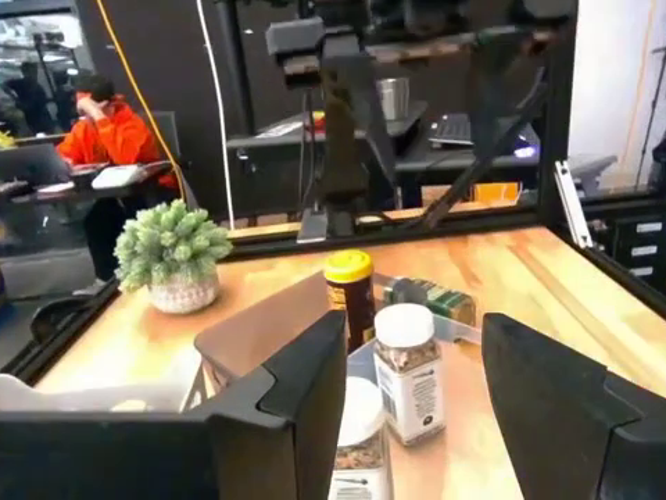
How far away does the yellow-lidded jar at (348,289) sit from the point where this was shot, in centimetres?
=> 43.1
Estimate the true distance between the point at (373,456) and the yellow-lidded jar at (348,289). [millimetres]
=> 197
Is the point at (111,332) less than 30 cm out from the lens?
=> no
